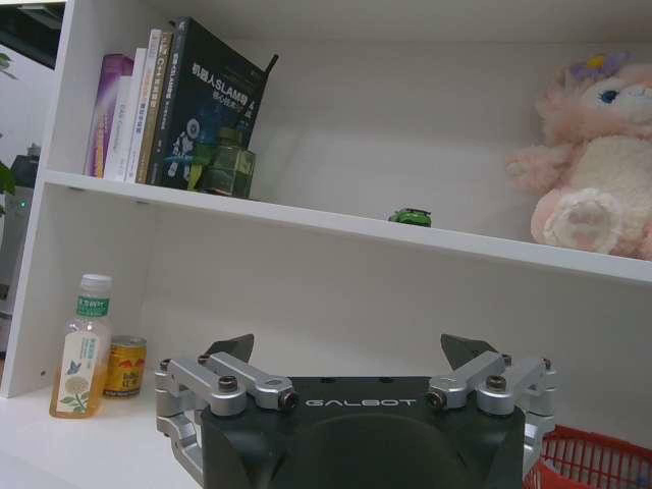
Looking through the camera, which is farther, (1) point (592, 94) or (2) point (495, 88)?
(2) point (495, 88)

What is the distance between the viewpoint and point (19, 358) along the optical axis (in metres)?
0.597

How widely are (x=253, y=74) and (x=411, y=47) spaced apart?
27.6cm

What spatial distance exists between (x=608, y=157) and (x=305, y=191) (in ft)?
1.455

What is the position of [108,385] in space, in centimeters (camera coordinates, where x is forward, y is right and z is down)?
(63.8, -34.8, 21.9)

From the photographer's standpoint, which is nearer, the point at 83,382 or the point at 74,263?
the point at 83,382

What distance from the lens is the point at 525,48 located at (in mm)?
609

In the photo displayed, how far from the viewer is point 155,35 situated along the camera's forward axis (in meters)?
0.600

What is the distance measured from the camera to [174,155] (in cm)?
60.4

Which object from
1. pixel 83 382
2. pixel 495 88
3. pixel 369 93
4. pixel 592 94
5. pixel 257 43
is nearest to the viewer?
pixel 592 94

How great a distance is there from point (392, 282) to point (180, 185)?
1.216 feet

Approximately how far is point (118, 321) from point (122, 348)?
0.143m

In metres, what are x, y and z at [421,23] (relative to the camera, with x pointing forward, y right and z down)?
(0.611, 0.145, -0.344)

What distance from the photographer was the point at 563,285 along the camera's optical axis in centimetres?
57.9

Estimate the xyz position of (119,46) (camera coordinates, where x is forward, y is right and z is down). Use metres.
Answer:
(0.666, -0.344, -0.338)

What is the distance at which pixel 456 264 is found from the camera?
0.628 metres

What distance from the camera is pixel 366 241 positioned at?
0.675 metres

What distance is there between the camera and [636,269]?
13.83 inches

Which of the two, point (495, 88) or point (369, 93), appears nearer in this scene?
point (495, 88)

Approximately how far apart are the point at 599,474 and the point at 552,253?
0.384 m

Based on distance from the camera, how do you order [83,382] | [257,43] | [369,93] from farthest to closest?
[257,43] > [369,93] > [83,382]

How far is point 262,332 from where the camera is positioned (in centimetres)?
72.8

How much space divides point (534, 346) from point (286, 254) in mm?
422
